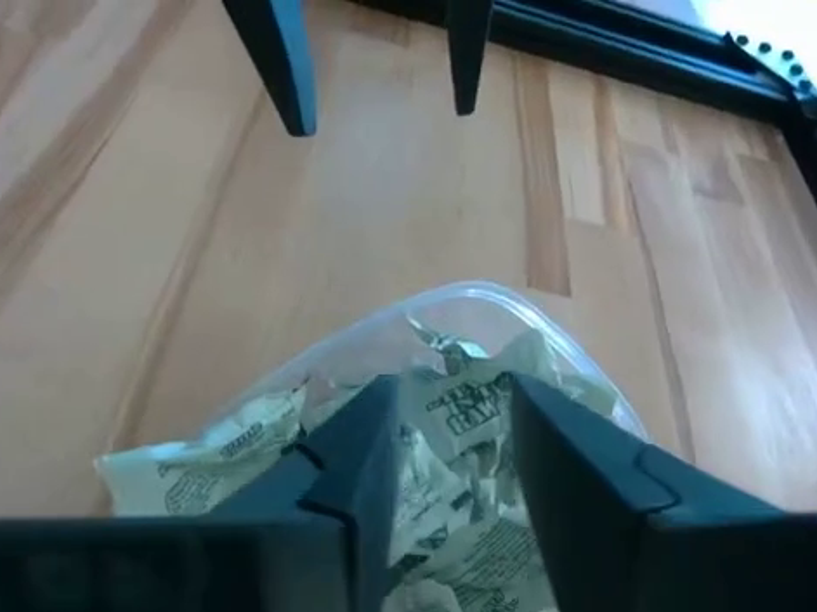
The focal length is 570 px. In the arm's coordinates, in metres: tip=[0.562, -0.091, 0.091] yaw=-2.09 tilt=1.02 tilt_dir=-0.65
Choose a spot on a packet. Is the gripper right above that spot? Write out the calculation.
Packet: pixel (462, 408)
Going straight down, the gripper lands at: (416, 490)
Error right in the picture ≈ 0.012 m
Error up in the picture ≈ 0.023 m
Picture right, in the arm's axes = (cos(yaw), sin(yaw)) = (cos(-2.09), sin(-2.09)) = (-0.496, -0.868)
Picture up, in the arm's axes = (-sin(yaw), cos(yaw)) = (0.868, -0.496)
Move = error right * picture right + error up * picture up = 0.012 * (-0.496, -0.868) + 0.023 * (0.868, -0.496) = (0.014, -0.022) m
Target = tip + move = (0.562, -0.091) + (0.014, -0.022) = (0.576, -0.113) m
Length of the move = sqrt(0.014^2 + (-0.022)^2) = 0.026 m
Lined up (within 0.02 m)? 0.026 >= 0.02, so no
